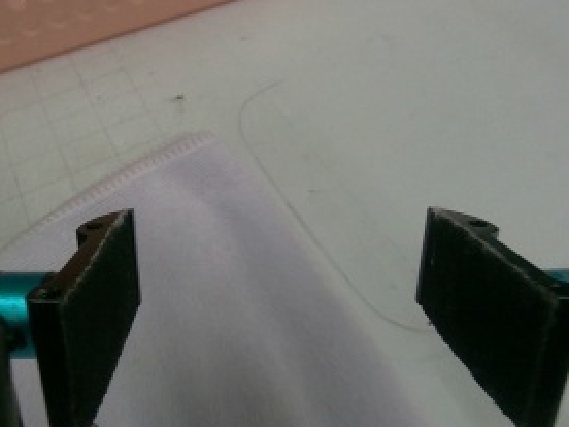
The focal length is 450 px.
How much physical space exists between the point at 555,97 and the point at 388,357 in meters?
0.158

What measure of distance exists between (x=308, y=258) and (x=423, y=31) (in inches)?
6.19

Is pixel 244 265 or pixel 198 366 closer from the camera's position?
pixel 198 366

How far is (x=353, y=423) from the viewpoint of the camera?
0.146 metres

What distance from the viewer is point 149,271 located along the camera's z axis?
0.174 meters

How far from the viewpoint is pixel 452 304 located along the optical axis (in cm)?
9.5

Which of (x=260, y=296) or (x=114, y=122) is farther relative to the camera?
(x=114, y=122)

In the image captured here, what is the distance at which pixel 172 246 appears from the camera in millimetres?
180

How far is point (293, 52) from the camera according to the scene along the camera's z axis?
249mm

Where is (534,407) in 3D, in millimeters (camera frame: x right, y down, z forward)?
(40, 31, 76)

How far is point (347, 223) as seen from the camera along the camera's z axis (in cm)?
18.8

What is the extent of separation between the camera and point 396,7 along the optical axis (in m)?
0.271

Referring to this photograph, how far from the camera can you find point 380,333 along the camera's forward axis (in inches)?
6.43

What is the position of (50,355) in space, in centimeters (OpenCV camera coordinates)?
(-3.7, 2.2, 6.6)

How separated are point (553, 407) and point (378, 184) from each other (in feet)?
0.430

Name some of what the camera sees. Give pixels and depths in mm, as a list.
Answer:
- towel (209, 316): 164 mm

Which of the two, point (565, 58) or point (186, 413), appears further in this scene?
point (565, 58)

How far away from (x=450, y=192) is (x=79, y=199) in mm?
158
